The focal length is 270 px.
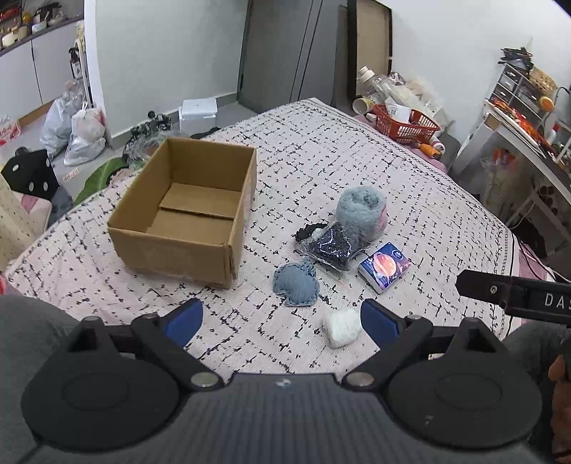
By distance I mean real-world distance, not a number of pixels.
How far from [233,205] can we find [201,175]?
0.078m

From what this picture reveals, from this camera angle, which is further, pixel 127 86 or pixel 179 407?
pixel 127 86

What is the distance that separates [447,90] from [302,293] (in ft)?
3.453

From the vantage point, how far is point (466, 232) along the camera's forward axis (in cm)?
47.1

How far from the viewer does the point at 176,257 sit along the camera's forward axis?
10.96 inches

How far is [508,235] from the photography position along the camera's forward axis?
0.506 m

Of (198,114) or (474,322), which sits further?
(198,114)

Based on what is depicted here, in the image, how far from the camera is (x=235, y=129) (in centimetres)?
56.1

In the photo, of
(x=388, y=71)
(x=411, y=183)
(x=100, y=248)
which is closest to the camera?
(x=100, y=248)

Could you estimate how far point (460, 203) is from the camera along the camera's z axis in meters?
0.528

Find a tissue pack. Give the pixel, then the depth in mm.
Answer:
[384,267], 354 mm

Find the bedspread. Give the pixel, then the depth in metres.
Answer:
(357, 160), 0.558 metres

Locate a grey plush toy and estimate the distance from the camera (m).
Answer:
(362, 210), 0.372 m

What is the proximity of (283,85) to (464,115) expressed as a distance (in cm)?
98.2

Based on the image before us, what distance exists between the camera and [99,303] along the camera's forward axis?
0.284 meters

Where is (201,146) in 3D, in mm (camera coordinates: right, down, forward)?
(-126, -143, 383)

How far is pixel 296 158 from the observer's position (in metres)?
0.533

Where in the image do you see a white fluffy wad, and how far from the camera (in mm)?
[342, 327], 288 mm

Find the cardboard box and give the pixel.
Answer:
[186,210]

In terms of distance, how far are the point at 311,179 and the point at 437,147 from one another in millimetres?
503

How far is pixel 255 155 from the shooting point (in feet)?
1.232

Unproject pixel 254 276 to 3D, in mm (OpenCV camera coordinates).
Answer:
(-38, 52, 352)
